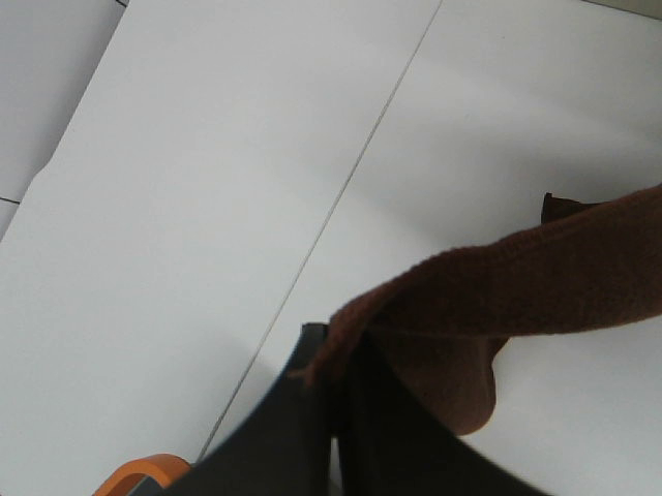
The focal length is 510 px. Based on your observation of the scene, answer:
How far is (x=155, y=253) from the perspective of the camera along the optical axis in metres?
0.707

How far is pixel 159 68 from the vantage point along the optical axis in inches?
31.30

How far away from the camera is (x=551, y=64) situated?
1.576 ft

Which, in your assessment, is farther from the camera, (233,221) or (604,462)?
(233,221)

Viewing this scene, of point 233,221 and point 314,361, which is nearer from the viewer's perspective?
point 314,361

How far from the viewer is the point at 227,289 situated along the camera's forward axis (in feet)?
2.049

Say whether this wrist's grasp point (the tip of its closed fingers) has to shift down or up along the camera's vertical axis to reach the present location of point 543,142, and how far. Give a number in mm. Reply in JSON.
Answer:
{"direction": "up", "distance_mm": 108}

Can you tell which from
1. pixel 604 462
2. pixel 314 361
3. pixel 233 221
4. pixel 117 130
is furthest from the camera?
pixel 117 130

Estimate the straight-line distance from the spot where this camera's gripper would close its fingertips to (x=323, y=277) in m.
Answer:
0.439

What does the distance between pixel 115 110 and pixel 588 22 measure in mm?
685

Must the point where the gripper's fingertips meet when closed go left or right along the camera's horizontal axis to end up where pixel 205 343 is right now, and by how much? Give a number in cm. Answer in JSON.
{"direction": "left", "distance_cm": 15.1}

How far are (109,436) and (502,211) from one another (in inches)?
22.21

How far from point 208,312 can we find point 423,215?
0.970 ft

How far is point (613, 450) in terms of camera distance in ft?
1.279

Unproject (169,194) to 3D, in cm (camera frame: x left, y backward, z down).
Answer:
(22.5, -72.0, -4.3)

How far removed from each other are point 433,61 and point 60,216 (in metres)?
0.648

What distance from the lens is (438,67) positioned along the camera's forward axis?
0.541 meters

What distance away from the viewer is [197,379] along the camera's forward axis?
0.616 m

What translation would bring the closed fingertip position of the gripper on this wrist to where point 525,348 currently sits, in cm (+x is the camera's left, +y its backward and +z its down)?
(-16.7, -31.6, 7.3)

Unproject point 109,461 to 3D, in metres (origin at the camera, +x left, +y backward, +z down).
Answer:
(0.281, -0.658, 0.301)

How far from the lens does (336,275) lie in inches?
21.66

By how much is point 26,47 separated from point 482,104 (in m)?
0.731

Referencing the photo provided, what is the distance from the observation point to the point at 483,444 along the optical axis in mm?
438

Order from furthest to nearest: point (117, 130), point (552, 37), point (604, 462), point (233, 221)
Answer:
point (117, 130)
point (233, 221)
point (552, 37)
point (604, 462)

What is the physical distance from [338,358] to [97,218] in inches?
30.72

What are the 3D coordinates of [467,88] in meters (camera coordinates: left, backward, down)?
(-0.140, -0.519, -0.139)

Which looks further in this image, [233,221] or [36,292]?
[36,292]
